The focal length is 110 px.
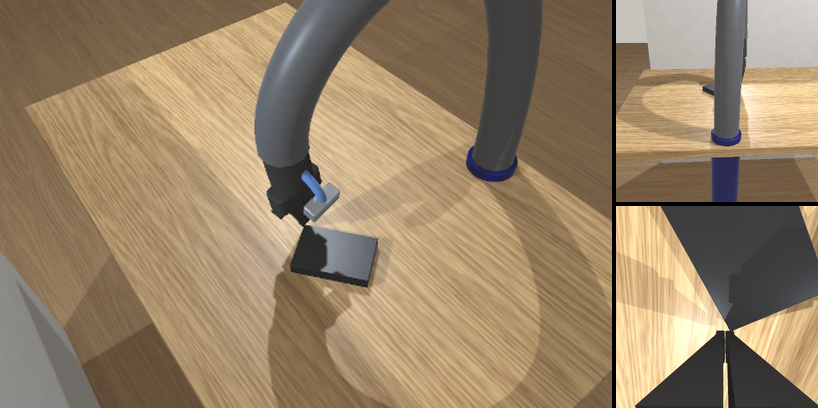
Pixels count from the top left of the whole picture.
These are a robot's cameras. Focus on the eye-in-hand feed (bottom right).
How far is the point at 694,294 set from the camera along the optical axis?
12.2 centimetres

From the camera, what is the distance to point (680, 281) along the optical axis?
0.121 m

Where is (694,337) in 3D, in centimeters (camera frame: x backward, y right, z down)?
(-13.7, -2.8, 3.9)

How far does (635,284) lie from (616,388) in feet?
0.659

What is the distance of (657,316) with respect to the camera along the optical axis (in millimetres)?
141

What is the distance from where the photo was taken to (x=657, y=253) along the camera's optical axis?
119 mm

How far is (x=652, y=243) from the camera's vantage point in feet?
0.385

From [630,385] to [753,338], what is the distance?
224 millimetres

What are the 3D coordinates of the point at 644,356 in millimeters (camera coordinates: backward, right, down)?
(-165, -106, 74)

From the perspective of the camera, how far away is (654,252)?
0.392 ft

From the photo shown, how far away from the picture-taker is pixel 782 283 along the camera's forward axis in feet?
0.264

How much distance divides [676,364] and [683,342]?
0.135ft

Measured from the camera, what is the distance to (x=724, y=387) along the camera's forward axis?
0.148 metres

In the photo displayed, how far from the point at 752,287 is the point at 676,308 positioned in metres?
0.092

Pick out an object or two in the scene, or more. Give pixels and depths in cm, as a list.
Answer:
- box (750, 258): 8.1 cm
